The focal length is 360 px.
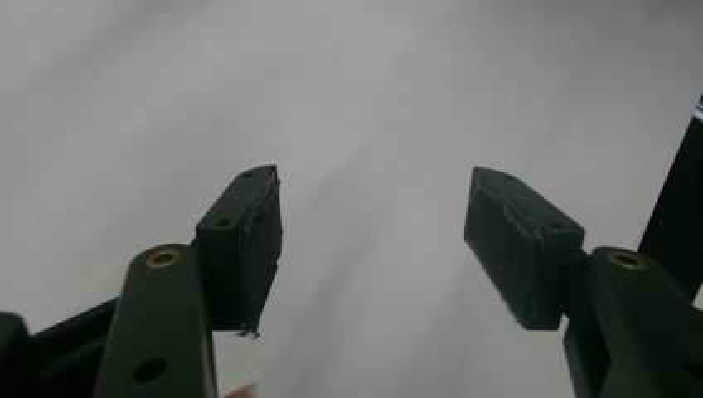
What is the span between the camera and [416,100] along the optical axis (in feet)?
0.699

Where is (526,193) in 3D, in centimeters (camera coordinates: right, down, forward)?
(4.4, -0.2, 8.9)

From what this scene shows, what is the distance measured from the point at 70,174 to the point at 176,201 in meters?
0.053

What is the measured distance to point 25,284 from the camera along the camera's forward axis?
0.511ft

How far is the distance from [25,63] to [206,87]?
0.314 ft

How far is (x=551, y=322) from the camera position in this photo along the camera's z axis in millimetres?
79

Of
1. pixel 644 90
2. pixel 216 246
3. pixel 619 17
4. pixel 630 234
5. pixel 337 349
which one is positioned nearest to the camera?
pixel 216 246

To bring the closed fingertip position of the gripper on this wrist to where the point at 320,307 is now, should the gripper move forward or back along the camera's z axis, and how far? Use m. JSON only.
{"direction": "forward", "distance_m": 0.055}

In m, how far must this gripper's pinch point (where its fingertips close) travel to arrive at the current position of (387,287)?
0.074

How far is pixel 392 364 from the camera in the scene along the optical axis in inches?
6.34

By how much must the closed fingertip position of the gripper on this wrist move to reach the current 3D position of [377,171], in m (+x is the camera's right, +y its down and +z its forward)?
(0.004, -0.017, 0.082)

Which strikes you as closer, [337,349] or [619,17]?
[337,349]

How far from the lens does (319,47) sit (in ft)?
0.718

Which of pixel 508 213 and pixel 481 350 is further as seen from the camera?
pixel 481 350

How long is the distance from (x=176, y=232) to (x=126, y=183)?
3.7 centimetres

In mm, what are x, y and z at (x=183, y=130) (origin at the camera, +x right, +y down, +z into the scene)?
(-89, -37, 190)

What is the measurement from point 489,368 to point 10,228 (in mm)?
229

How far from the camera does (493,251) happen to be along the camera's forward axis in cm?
9.3

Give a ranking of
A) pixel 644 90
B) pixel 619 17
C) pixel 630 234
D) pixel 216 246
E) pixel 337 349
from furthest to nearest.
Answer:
pixel 619 17 > pixel 644 90 > pixel 630 234 > pixel 337 349 > pixel 216 246

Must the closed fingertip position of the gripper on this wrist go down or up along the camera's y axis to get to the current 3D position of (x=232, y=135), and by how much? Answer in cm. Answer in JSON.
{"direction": "up", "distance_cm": 3.6}

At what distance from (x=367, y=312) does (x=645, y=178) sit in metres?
0.185

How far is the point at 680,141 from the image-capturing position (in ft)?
0.737

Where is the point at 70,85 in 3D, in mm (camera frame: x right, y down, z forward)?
(-151, -61, 192)

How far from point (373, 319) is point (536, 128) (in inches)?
5.88

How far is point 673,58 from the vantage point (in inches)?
9.87

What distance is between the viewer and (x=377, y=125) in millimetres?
204

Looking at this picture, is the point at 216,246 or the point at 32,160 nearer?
the point at 216,246
